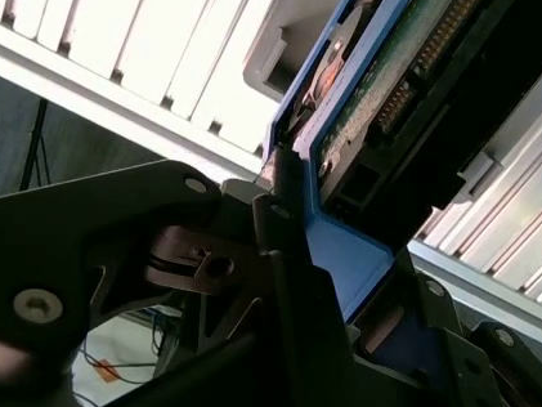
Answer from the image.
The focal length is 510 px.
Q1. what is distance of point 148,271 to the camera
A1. Approximately 10.5 centimeters.

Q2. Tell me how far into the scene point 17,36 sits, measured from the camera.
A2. Approximately 37.3 centimeters.

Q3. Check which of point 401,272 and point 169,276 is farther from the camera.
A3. Point 401,272.

